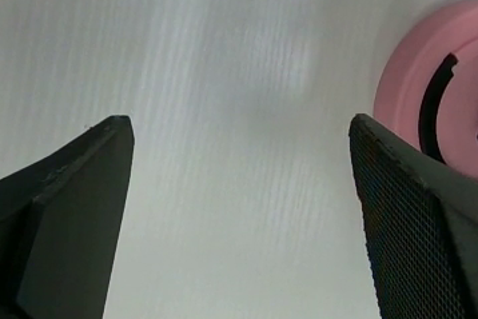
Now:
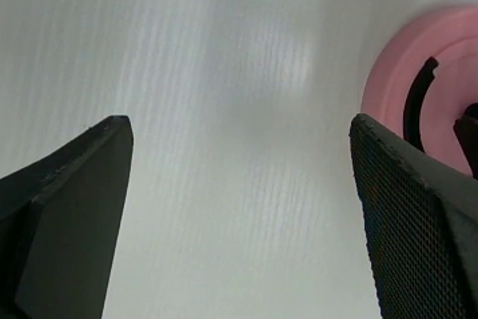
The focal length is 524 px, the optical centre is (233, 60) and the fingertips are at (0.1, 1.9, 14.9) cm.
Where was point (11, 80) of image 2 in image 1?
[1, 76]
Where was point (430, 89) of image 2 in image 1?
[448, 87]
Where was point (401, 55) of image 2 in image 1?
[418, 51]
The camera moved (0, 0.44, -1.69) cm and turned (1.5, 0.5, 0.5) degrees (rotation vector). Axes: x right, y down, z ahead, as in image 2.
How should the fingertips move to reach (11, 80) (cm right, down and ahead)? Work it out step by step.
Same point in image 1: (1, 76)
Lens distortion: small
With the camera's turn undone = (1, 76) rotated by (-1.5, -0.5, -0.5) degrees = (-5, 92)
Shift in x = -5 - 11 = -16 px
Pixels from centre = -5 - 233 = -238 px
Depth = (focal length · move right - pixels from centre · move ahead) / shift = (524 · 0 - (-238) · (-1.69)) / (-16) = (0 - 402.22) / (-16) = -402.22 / (-16) = 25.1 cm
Right of the camera = (x - centre x) · depth / focal length = (11 - 233) · 25.1 / 524 = -10.6 cm
Down from the camera = (y - centre y) · depth / focal length = (80 - 60) · 25.1 / 524 = 1.0 cm
Offset = (right, down, depth) - fingertips = (-10.6, 1.0, 25.1) - (0.1, 1.9, 14.9) = (-10.7, -0.9, 10.2) cm
Between the fingers? no
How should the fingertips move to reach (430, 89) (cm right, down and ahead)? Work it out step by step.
Same point in image 1: (448, 87)
Lens distortion: small
With the camera's turn undone = (448, 87) rotated by (-1.5, -0.5, -0.5) degrees = (443, 99)
Shift in x = 443 - 430 = 13 px
Pixels from centre = 443 - 233 = 210 px
Depth = (focal length · move right - pixels from centre · move ahead) / shift = (524 · 0 - 210 · (-1.69)) / 13 = (0 - (-354.9)) / 13 = 354.9 / 13 = 27.3 cm
Right of the camera = (x - centre x) · depth / focal length = (430 - 233) · 27.3 / 524 = 10.3 cm
Down from the camera = (y - centre y) · depth / focal length = (89 - 60) · 27.3 / 524 = 1.5 cm
Offset = (right, down, depth) - fingertips = (10.3, 1.5, 27.3) - (0.1, 1.9, 14.9) = (10.2, -0.4, 12.4) cm
Between the fingers? no
